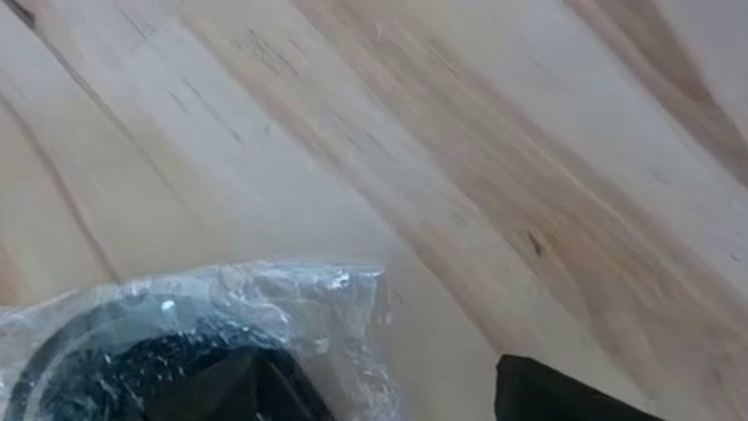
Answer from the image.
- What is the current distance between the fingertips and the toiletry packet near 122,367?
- 58 mm.
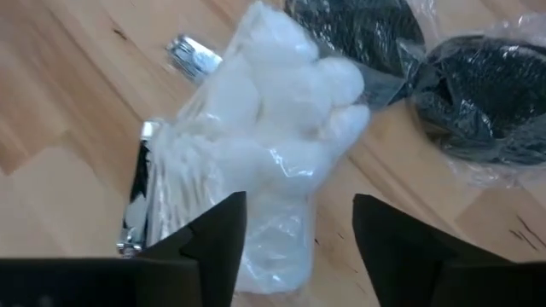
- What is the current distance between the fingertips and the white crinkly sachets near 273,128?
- 39 mm.
